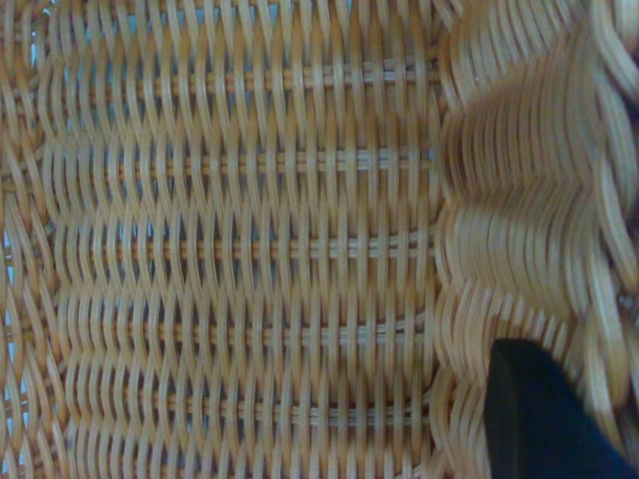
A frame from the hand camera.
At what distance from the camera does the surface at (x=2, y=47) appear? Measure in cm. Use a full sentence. Along the camera's viewing axis, the surface at (x=2, y=47) is 19.6 cm out.
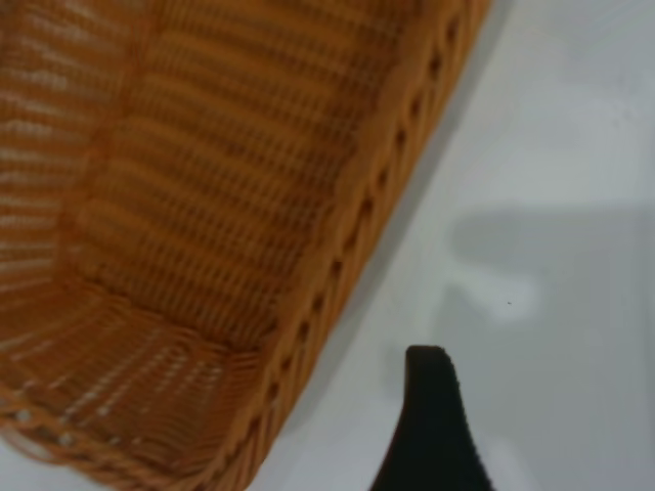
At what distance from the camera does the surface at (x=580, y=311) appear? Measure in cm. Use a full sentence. Along the camera's viewing axis, the surface at (x=580, y=311) is 28.2 cm out.
